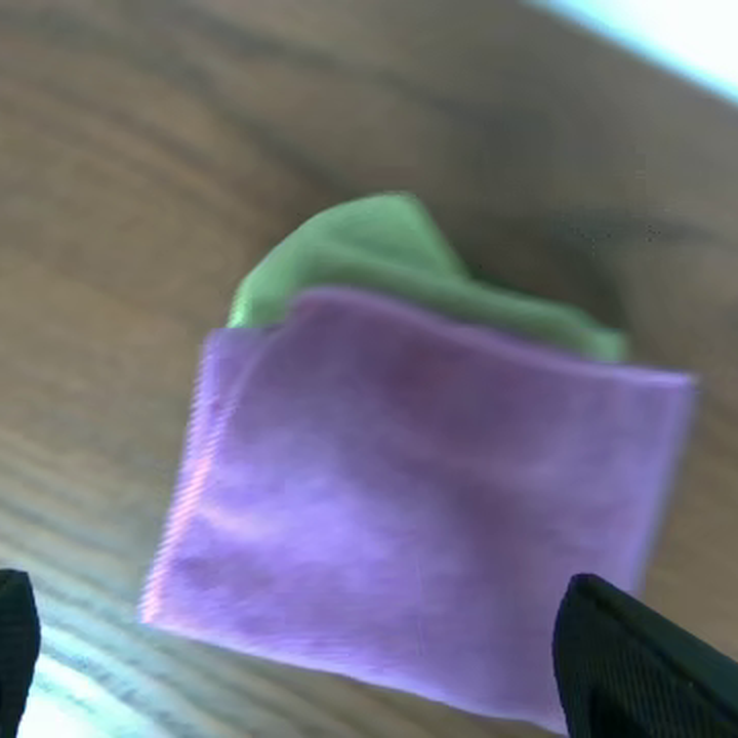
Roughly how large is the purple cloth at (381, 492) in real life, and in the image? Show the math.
Actual size ≈ 15.2 cm
Opposite edges: (189, 442), (647, 561)
Size in the image = √((647 − 189)² + (561 − 442)²) = 473 px
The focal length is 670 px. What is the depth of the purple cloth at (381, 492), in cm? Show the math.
Distance = focal length × actual size / size in the image = 670 × 15.2 / 473 = 21.5 cm
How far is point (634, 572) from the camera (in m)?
0.214
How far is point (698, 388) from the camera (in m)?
0.288
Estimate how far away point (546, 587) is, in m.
0.212
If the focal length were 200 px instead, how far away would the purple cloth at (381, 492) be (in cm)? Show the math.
Distance = focal length × actual size / size in the image = 200 × 15.2 / 473 = 6.4 cm
